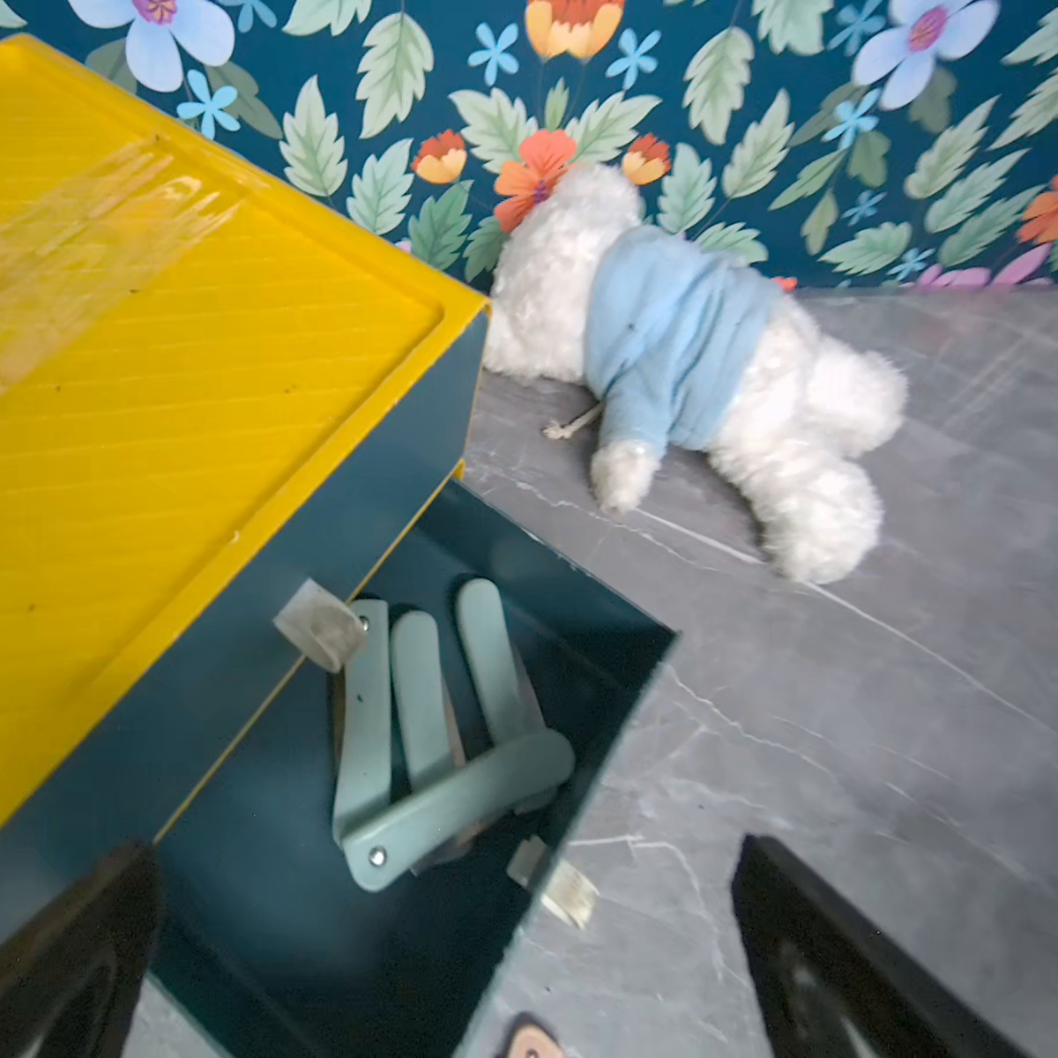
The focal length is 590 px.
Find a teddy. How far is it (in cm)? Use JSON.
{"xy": [712, 368], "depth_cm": 36.6}
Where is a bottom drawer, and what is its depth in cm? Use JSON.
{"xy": [301, 964], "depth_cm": 21.9}
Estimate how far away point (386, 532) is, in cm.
19.4
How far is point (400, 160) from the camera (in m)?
0.420
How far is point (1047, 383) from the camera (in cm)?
52.9
